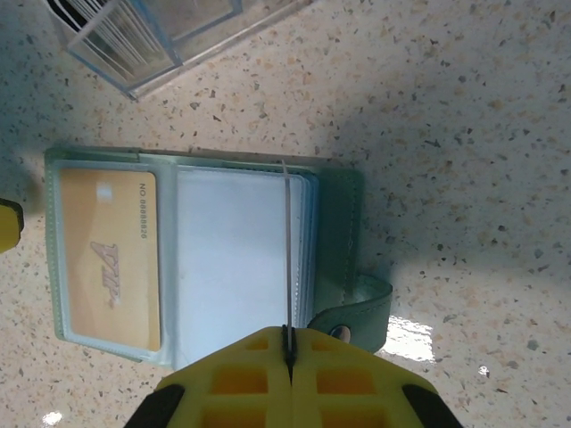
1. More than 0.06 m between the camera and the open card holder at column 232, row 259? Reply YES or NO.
YES
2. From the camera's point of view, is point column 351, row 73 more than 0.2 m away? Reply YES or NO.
NO
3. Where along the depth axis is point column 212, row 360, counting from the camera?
0.073 m
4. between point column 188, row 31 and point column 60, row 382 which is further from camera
Point column 60, row 382
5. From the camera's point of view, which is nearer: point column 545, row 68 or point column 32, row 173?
Point column 545, row 68
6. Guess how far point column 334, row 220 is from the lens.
0.138 m
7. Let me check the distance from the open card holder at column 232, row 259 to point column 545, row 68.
0.130 m
